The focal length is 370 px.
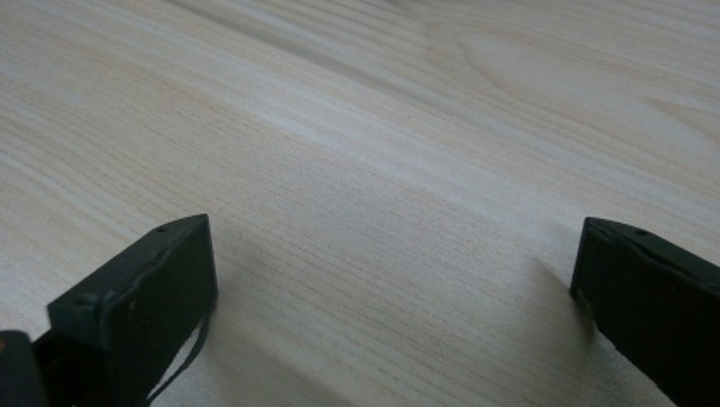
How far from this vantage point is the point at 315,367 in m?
0.09

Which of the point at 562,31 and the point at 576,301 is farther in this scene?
the point at 562,31

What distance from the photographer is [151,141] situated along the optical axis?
119mm

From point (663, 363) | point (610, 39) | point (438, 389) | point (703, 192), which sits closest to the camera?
point (663, 363)

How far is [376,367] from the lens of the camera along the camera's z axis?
3.49 inches

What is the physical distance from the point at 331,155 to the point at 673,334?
9.1cm

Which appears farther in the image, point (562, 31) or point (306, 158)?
point (562, 31)

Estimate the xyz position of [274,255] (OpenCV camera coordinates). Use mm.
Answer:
(-23, 14, 102)

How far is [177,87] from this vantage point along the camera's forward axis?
0.13 meters

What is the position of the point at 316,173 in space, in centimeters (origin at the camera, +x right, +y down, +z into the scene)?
(-1.3, -0.9, 11.4)

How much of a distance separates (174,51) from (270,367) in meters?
0.12

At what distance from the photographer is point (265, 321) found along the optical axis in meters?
0.09

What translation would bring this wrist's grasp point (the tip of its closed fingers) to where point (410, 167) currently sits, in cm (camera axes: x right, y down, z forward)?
(0.7, -1.8, 0.2)

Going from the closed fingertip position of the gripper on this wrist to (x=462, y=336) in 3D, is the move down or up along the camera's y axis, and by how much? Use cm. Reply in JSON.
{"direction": "down", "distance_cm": 2.7}

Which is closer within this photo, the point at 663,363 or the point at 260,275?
the point at 663,363

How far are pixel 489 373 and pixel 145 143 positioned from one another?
121 millimetres

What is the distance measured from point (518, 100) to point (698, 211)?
62 millimetres

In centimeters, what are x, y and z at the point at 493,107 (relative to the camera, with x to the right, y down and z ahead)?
(4.6, -3.3, 12.6)

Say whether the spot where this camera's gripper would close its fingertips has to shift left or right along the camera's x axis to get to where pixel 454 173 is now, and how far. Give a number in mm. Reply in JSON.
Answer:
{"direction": "right", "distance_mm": 20}

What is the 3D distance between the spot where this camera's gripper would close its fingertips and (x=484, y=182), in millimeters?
32

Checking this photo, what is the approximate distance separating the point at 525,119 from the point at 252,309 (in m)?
0.10

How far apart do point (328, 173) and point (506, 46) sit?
0.285 ft

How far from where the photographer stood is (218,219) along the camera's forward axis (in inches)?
4.20

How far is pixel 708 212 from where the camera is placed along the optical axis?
0.11 m

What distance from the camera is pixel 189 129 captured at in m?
0.12

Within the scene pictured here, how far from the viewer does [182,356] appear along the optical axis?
8.9cm

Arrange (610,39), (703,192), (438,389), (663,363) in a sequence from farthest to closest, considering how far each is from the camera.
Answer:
(610,39), (703,192), (438,389), (663,363)
